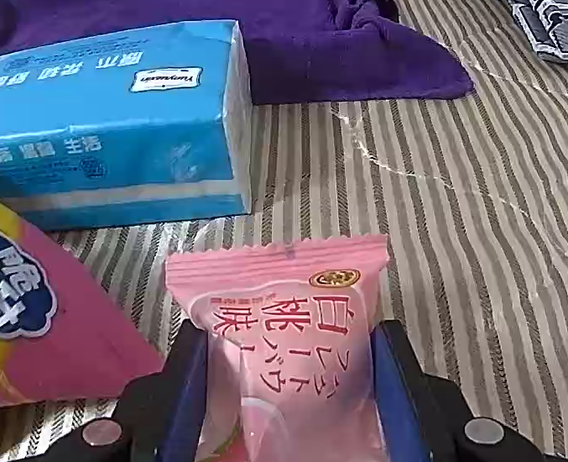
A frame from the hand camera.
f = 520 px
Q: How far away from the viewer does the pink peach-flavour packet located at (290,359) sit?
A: The depth is 106 mm.
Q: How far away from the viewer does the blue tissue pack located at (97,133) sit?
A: The depth is 181 mm.
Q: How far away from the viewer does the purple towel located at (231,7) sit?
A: The depth is 358 mm.
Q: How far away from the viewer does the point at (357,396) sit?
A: The depth is 104 mm.
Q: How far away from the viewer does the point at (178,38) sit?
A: The depth is 214 mm.
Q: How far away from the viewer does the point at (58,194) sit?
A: The depth is 203 mm.
